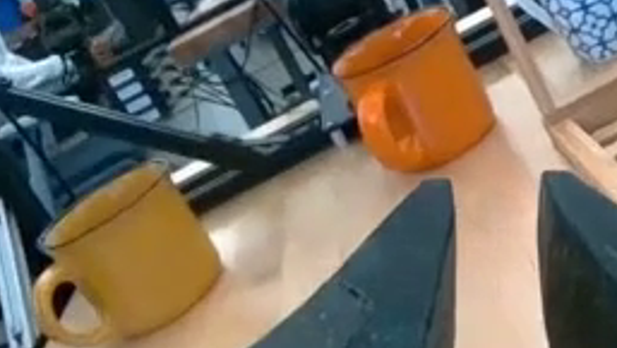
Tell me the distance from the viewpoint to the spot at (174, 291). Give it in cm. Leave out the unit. 63.0
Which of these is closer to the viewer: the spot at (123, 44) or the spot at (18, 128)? spot at (18, 128)
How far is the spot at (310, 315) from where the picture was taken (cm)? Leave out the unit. 6.7
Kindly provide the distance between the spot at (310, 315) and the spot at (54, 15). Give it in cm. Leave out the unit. 383.1
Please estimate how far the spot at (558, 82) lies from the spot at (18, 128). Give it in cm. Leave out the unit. 54.3
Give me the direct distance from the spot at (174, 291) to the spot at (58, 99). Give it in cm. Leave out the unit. 27.8
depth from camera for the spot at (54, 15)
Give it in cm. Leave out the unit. 365.1
